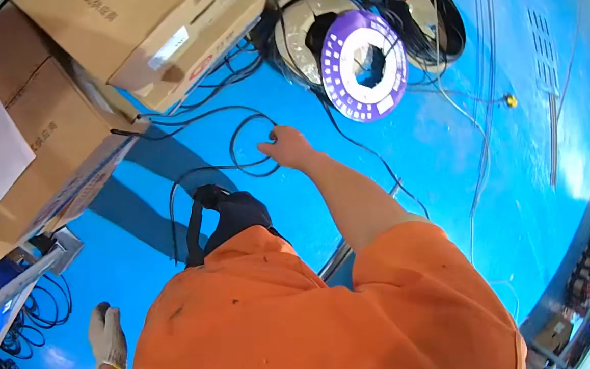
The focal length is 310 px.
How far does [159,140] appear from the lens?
1126 mm

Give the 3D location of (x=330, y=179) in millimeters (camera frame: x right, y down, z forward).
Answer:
(56, -7, 483)

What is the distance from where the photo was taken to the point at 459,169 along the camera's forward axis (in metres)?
1.542

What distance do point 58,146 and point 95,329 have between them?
0.422 metres

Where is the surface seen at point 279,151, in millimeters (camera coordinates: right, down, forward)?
(-27, -60, 560)

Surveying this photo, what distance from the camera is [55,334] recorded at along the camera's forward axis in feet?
3.464

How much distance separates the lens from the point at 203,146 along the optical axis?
117.7 centimetres

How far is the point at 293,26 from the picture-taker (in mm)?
1139

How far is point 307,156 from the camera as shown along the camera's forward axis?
531 millimetres

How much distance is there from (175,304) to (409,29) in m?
1.460

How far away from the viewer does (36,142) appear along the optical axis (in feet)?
1.780

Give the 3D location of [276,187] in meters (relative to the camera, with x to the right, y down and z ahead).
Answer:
(-0.077, 0.012, 1.303)

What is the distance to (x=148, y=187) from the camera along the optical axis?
1.147m

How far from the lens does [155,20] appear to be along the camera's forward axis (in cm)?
50.4

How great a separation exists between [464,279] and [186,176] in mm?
1116
